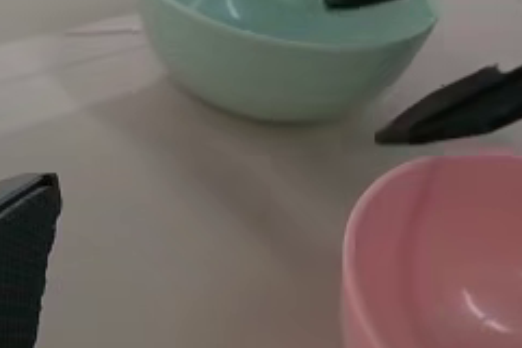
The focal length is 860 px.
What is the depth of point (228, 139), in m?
0.343
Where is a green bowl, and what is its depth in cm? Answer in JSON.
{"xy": [284, 14], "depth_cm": 40.4}
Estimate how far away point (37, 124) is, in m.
0.331
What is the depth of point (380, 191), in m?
0.250
